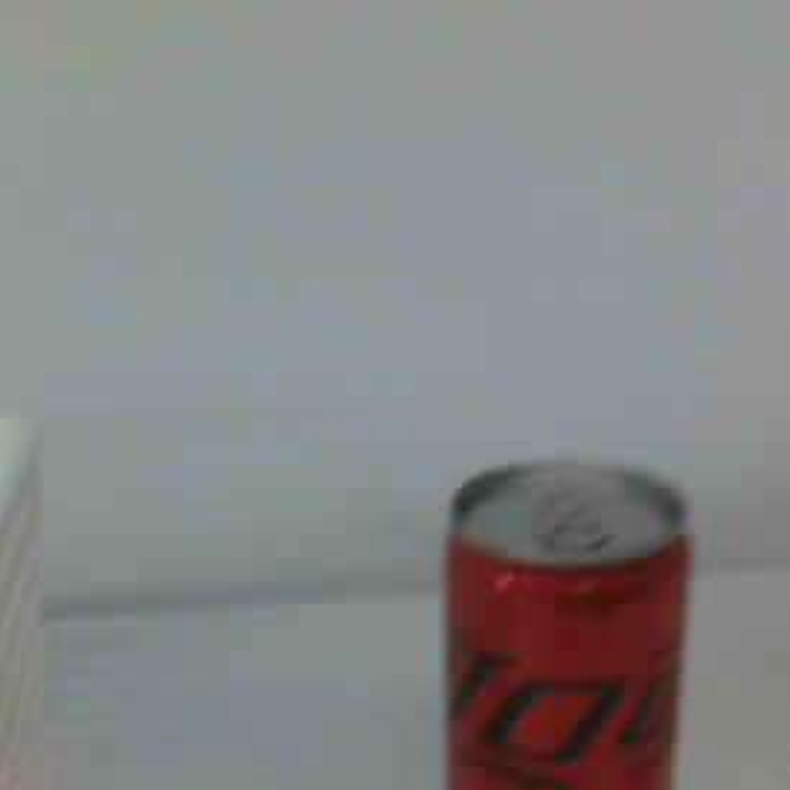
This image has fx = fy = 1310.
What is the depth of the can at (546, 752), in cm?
30.6
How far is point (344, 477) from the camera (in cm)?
60.5
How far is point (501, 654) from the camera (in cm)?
29.8
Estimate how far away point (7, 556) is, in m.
0.35
